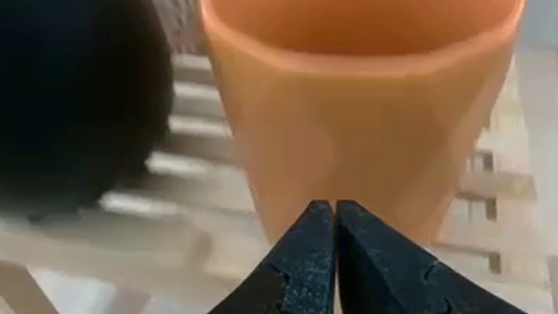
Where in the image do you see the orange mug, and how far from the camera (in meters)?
(360, 72), 0.097 meters

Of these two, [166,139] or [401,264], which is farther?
[166,139]

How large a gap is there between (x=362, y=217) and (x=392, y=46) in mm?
90

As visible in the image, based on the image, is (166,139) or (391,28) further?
(166,139)

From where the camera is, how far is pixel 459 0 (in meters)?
0.14

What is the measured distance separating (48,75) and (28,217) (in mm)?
81

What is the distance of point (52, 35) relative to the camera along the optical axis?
13.9cm

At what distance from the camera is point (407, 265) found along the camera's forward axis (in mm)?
73

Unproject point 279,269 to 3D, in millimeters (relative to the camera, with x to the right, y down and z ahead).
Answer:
(0, 16, 73)

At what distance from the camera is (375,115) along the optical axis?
4.15 inches

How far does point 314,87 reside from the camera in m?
0.10

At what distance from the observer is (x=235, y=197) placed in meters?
0.22

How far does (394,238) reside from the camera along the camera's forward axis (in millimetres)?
84

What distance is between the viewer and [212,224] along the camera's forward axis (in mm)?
209

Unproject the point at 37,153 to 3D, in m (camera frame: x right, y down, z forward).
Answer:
(-0.078, -0.001, 0.160)

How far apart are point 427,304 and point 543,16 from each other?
58.1cm

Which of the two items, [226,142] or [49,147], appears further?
[226,142]

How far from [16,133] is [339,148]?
102mm
